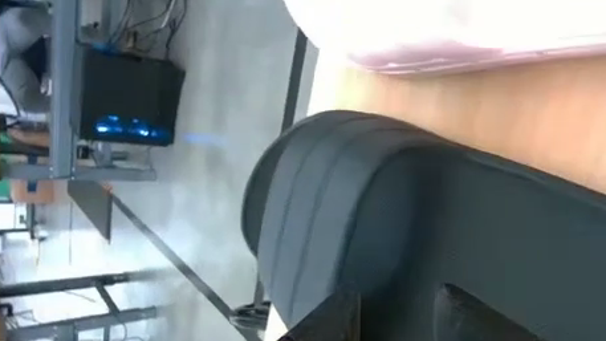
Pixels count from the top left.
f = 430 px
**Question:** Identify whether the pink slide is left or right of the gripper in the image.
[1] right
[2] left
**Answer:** 1

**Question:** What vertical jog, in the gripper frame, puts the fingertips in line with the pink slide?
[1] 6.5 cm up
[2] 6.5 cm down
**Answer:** 1

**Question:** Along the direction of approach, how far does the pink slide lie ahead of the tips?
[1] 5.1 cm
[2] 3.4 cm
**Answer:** 1

